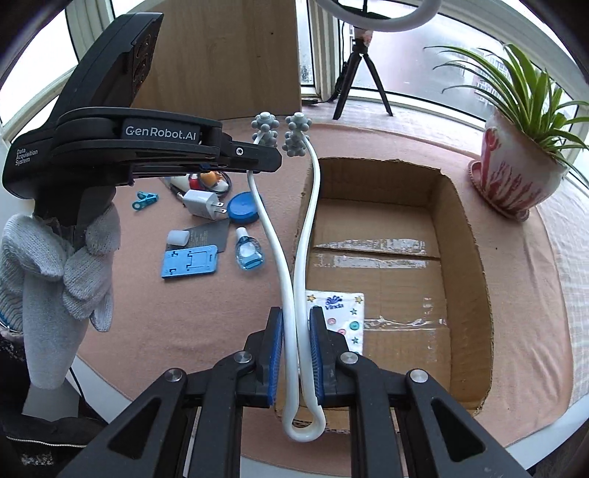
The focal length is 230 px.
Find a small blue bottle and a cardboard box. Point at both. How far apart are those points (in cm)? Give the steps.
Small blue bottle: at (248, 251), depth ≈ 23.7 cm
Cardboard box: at (391, 236), depth ≈ 23.8 cm
Gap across the image ≈ 15.7 cm
Depth gap = 23.8 - 23.7 = 0.1 cm
Total distance = sqrt(gap across the image^2 + depth gap^2) = sqrt(15.7^2 + 0.1^2) = 15.7 cm
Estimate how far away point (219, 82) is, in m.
0.38
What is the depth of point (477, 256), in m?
0.16
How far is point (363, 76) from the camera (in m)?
0.43
